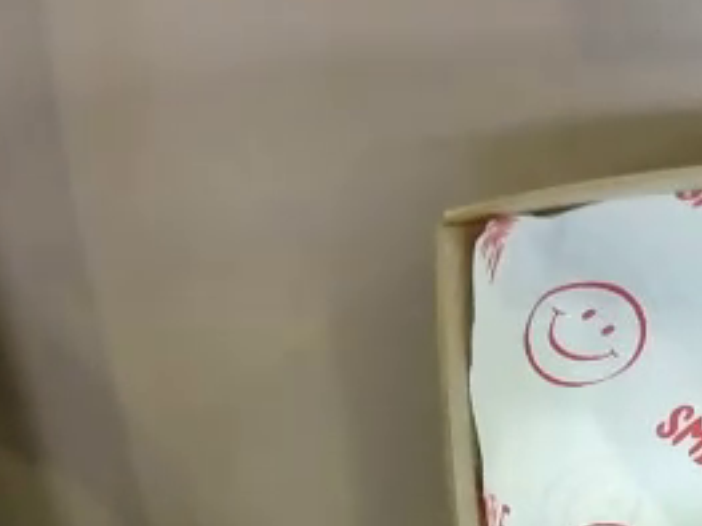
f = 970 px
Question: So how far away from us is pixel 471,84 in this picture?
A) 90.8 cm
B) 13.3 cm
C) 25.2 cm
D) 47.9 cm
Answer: B

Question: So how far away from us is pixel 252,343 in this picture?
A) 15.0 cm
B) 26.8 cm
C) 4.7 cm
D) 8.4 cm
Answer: A

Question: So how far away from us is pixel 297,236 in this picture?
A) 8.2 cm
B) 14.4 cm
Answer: B

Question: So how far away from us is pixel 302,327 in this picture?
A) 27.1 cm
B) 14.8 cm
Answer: B

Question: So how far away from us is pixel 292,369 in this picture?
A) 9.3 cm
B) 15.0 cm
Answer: B

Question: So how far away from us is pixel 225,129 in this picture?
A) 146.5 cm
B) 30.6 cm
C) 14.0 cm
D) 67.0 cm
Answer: C

